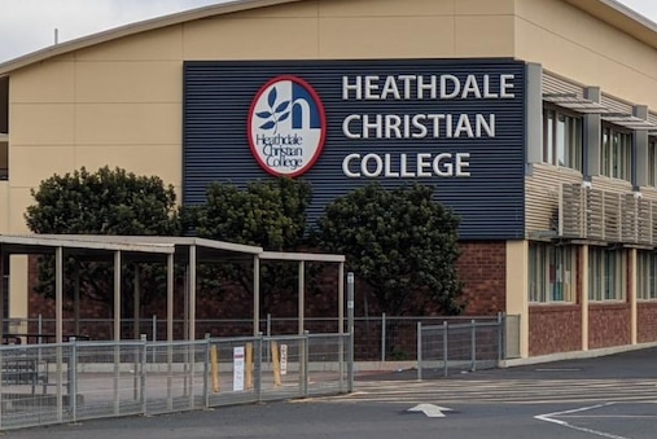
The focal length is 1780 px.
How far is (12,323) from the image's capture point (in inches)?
1775

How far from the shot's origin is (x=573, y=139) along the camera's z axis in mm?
50614

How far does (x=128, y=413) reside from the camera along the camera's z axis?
26.5 meters

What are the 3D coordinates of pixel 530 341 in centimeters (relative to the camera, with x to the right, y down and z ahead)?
(525, 317, 4626)

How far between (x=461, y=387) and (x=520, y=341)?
1047 centimetres

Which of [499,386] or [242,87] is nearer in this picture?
[499,386]

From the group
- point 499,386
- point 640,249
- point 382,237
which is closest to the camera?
point 499,386

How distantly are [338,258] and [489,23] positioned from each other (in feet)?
31.7

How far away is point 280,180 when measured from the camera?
148ft

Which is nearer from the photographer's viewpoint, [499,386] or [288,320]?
[499,386]

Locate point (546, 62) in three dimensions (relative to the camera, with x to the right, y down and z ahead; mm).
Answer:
(5841, -4209, 47625)

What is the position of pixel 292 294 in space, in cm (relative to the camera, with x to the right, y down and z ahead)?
(-93, 194, 4616)

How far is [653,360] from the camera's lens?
47.7 metres

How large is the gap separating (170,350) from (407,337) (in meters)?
18.0

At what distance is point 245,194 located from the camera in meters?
44.0

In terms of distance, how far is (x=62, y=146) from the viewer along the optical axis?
156 feet

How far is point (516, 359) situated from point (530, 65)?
763 cm

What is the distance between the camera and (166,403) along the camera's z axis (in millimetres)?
27443

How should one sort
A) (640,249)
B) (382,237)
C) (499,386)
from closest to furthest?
1. (499,386)
2. (382,237)
3. (640,249)

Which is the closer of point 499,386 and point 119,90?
point 499,386

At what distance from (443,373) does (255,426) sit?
16.1 m

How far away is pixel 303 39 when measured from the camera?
46243 mm

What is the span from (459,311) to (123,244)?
17.8 m
